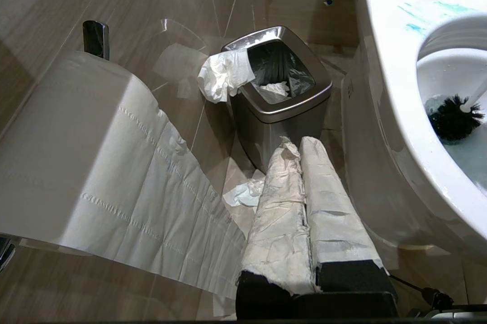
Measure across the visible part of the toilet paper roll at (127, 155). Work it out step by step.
Real size: about 10.4 cm
Edge pixels: (100, 256), (147, 87)
Apparent size = sqrt((147 - 100)^2 + (256 - 87)^2) = 175 px
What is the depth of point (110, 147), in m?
0.16
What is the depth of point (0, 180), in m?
0.14
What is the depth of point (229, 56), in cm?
58.9
